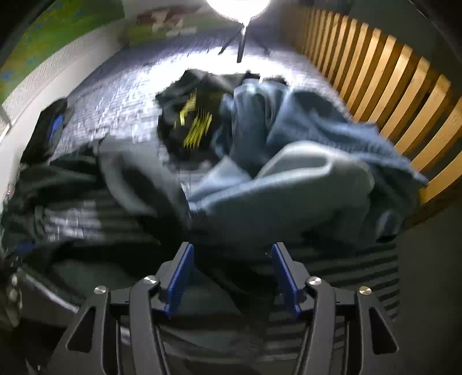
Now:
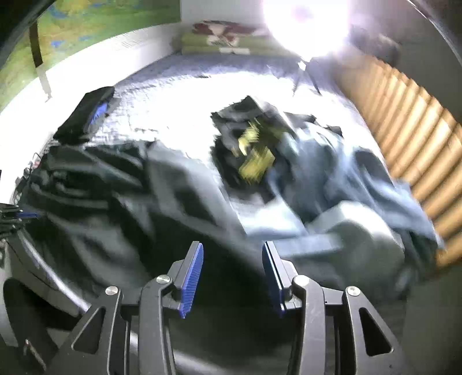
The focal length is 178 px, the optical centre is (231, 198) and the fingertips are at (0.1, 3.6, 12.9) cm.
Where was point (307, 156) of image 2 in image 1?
[242, 109]
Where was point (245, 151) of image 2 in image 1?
[184, 121]
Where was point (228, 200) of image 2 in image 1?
[175, 173]
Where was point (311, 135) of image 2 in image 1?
[246, 88]
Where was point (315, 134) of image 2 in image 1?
[251, 86]
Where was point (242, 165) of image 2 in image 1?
[186, 136]
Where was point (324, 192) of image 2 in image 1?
[267, 140]
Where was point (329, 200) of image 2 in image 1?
[271, 147]
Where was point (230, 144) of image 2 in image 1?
[172, 120]
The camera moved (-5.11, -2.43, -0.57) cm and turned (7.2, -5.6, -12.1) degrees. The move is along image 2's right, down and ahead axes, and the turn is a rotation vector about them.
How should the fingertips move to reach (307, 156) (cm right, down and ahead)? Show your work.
Same point in image 1: (242, 109)
Lens distortion: too large to triangulate
Depth by eye ≈ 23.7 cm
Right of the camera ≈ 11.0 cm
Down from the camera ≈ -6.1 cm
From the fingertips = (right, down, depth) - fingertips = (11.0, -6.1, 23.7) - (0.1, 3.6, 12.9) = (10.9, -9.7, 10.8) cm
Between the fingers? no
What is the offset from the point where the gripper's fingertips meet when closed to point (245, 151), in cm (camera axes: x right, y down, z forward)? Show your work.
Same point in image 1: (184, 121)
Lens distortion: too large to triangulate
Depth by eye ≈ 31.6 cm
Right of the camera ≈ 2.6 cm
Down from the camera ≈ -8.8 cm
From the fingertips = (right, down, depth) - fingertips = (2.6, -8.8, 31.6) - (0.1, 3.6, 12.9) = (2.5, -12.4, 18.7) cm
Between the fingers? no
